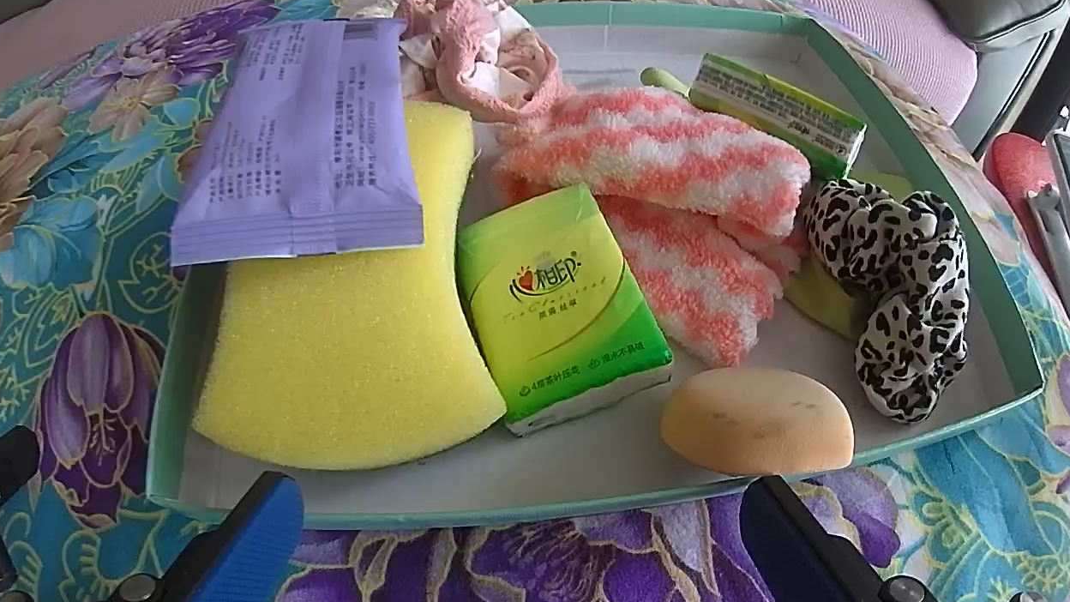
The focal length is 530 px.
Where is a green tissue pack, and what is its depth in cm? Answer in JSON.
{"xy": [560, 309], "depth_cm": 14.0}
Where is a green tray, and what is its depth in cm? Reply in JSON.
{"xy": [173, 370], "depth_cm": 13.7}
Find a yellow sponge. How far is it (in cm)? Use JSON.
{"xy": [337, 350], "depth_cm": 11.6}
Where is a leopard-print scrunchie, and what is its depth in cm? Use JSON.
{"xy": [903, 274], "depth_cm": 12.9}
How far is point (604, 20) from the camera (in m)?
0.24
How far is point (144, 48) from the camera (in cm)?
31.2
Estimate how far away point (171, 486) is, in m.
0.12
